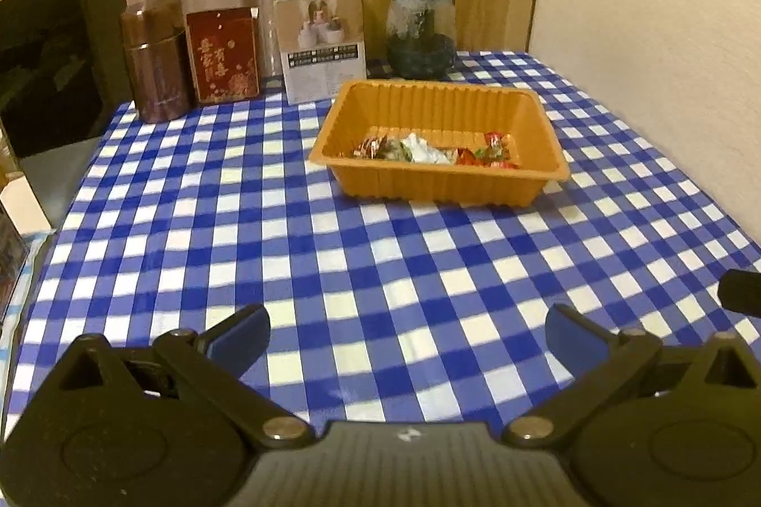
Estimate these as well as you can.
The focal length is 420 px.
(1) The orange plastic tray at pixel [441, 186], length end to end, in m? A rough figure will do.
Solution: 0.28 m.
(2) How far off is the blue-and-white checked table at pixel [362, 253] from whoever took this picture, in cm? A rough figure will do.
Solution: 42 cm.
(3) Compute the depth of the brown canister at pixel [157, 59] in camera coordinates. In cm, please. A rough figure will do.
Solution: 55 cm.
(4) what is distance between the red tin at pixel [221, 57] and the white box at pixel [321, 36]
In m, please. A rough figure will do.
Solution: 0.17 m.
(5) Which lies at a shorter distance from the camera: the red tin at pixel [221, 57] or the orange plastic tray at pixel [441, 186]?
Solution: The orange plastic tray.
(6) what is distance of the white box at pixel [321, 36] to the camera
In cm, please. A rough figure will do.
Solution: 60 cm.
